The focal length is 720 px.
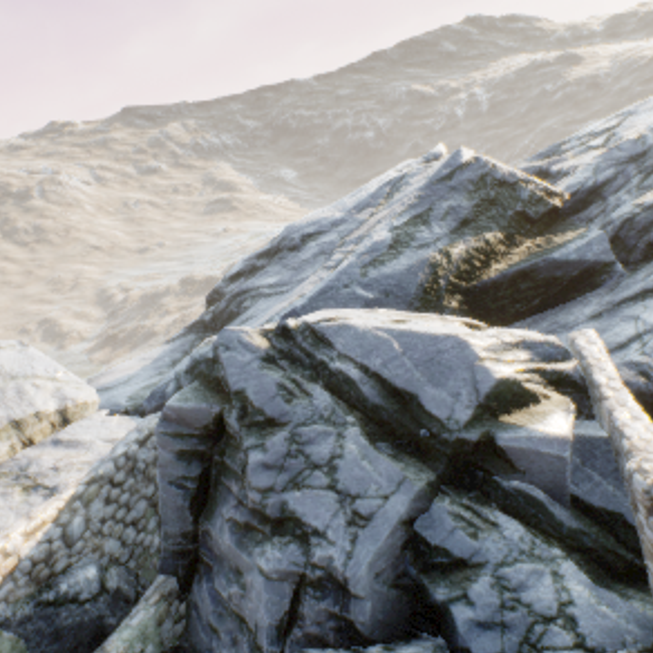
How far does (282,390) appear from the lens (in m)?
11.3

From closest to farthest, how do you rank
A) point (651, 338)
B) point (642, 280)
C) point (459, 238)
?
1. point (651, 338)
2. point (642, 280)
3. point (459, 238)

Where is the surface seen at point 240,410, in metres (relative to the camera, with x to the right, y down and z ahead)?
(-1.35, 1.25, 11.41)

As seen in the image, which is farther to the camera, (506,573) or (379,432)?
(379,432)

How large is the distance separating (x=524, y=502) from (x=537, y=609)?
4.60 feet

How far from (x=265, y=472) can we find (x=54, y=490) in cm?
523

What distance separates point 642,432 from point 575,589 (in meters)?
2.04

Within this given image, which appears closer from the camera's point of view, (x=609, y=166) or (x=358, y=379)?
(x=358, y=379)

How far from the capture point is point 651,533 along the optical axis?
738 cm

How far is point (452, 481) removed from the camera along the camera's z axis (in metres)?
10.3

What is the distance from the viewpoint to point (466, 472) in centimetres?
1038

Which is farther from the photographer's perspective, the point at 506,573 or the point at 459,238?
the point at 459,238

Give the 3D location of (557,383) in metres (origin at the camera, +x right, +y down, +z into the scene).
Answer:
(3.60, 0.82, 11.44)

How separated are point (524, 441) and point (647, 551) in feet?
7.91

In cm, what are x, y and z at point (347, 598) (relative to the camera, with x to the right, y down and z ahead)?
(25, 328, 934)

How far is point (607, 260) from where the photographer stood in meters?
15.4

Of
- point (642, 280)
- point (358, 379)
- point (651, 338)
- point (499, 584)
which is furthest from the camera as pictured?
point (642, 280)

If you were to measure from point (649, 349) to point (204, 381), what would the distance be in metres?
7.75

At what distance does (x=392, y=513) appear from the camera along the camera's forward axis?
9575 mm

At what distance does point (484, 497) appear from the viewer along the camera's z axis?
1017 centimetres

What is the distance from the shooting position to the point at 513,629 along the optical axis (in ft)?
29.1

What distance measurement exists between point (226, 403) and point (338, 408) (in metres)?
1.99

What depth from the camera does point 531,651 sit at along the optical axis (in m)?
8.66
